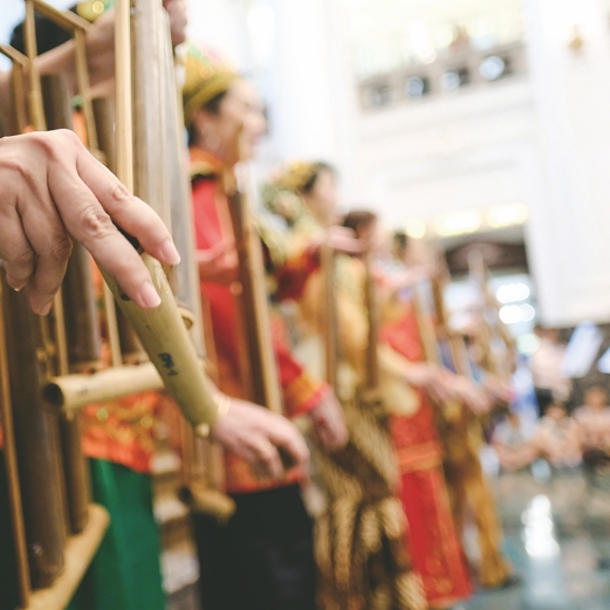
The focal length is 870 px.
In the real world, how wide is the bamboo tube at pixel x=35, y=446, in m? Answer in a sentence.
The true width of the bamboo tube at pixel x=35, y=446 is 0.04 meters.

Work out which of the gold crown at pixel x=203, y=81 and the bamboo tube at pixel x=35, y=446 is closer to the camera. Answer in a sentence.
Of the bamboo tube at pixel x=35, y=446 and the gold crown at pixel x=203, y=81, the one nearer the lens is the bamboo tube.

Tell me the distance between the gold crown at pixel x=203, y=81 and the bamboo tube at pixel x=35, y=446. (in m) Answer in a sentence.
Measured point to point, the gold crown at pixel x=203, y=81 and the bamboo tube at pixel x=35, y=446 are 0.91 meters apart.

